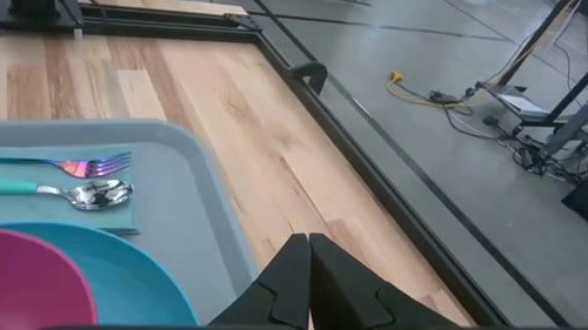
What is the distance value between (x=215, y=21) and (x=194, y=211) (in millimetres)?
478

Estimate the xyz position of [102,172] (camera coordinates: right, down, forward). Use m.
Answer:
(-0.199, 0.007, 0.386)

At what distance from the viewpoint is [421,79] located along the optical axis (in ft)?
11.135

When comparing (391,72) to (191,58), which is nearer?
(191,58)

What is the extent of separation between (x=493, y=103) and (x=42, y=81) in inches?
142.43

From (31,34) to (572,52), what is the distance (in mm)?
3815

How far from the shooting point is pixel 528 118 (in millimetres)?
3098

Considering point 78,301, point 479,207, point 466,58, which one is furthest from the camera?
point 466,58

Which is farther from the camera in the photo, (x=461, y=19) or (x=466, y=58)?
(x=461, y=19)

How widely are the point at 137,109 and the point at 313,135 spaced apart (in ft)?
0.814

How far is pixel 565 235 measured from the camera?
2.290 meters

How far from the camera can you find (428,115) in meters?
2.938

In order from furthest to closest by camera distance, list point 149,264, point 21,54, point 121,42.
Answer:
point 121,42, point 21,54, point 149,264

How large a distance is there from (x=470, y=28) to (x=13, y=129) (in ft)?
17.207

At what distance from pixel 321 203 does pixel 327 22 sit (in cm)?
364.5

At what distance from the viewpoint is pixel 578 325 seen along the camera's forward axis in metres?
1.765

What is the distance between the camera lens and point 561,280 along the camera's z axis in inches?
77.80

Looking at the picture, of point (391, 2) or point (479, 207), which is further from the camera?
point (391, 2)

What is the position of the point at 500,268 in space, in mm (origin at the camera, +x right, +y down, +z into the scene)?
(1004, 507, 1898)

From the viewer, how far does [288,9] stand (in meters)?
3.714

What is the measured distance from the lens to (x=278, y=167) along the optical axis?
1.613 feet

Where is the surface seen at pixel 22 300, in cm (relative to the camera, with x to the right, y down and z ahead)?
(-18.3, 9.1, 24.1)

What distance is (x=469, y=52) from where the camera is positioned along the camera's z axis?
4.200 m
